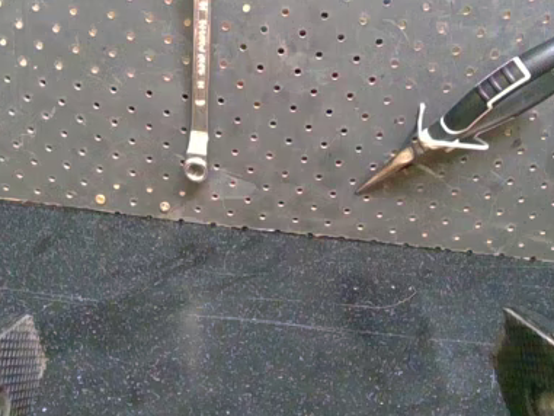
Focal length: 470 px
required lateral move for the wrench located at (197, 42) = Left.
the wrench located at (197, 42) distance along gripper axis = 0.24 meters.
